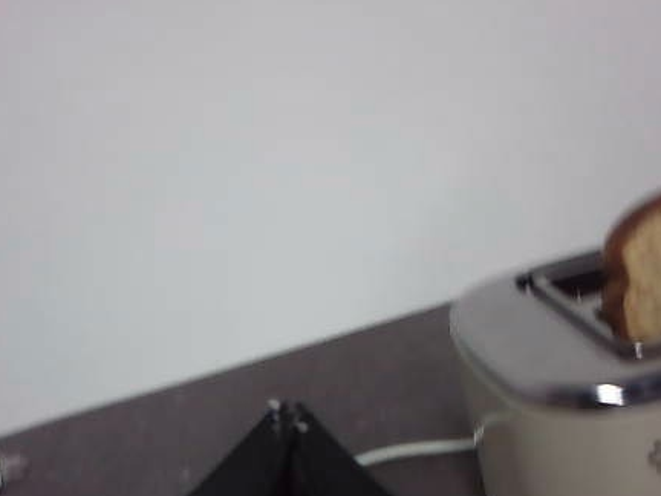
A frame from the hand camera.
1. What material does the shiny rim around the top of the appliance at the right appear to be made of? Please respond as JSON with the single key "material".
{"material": "metal"}
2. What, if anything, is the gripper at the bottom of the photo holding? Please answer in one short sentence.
The gripper does not appear to be holding anything.
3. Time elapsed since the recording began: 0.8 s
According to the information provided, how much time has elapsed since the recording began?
0.8 seconds
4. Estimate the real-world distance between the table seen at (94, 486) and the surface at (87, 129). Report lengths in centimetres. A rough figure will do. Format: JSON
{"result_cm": 36}
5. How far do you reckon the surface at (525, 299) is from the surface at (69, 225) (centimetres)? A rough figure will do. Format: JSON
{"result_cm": 53}
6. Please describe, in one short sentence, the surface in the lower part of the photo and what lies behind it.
The surface is a dark grey-brown tabletop or counter with a plain, pale wall behind it.
